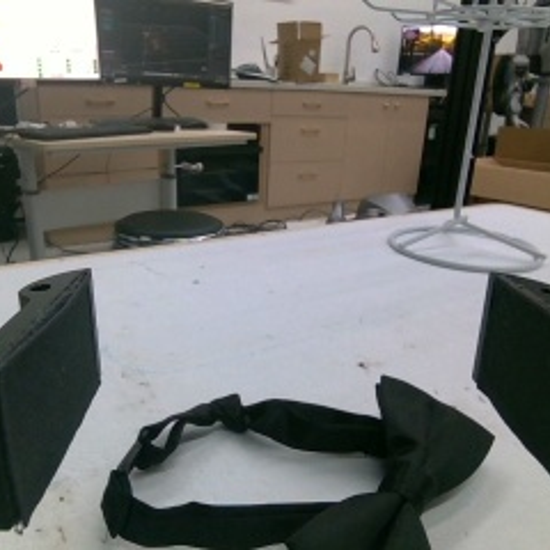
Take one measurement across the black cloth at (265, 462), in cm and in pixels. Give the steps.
Real size ≈ 12.9 cm
Endpoints: (122, 462), (480, 462)
Size in pixels = 480 - 122 = 358 px
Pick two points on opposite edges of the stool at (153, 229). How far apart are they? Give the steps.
Real size ≈ 28.8 cm
Endpoints: (115, 229), (221, 229)
Size in pixels = 221 - 115 = 106 px
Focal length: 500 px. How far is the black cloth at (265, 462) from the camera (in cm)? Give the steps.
Distance from the camera = focal length * real size / size in pixels = 500 * 12.9 / 358 = 18.0 cm
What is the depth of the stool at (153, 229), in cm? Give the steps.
Distance from the camera = focal length * real size / size in pixels = 500 * 28.8 / 106 = 135.8 cm
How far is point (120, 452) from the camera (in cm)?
19.8
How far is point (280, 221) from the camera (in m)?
3.17
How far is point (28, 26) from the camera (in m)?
1.51
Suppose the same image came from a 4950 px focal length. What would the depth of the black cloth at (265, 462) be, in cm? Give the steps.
Distance from the camera = focal length * real size / size in pixels = 4950 * 12.9 / 358 = 178.4 cm
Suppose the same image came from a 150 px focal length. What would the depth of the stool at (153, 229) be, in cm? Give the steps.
Distance from the camera = focal length * real size / size in pixels = 150 * 28.8 / 106 = 40.8 cm
